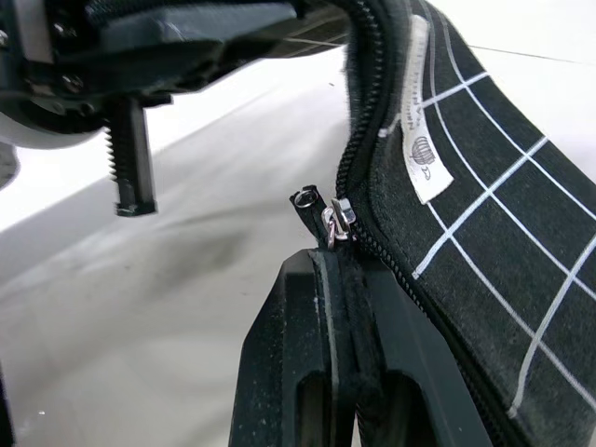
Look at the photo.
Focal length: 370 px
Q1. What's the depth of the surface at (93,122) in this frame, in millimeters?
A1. 133

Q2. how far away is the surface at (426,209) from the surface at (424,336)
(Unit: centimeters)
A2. 4.6

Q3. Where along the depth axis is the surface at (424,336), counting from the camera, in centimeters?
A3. 6.2

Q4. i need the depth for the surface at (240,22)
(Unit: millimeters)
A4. 81

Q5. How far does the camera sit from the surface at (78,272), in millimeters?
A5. 233

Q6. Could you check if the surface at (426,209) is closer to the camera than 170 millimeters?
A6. yes

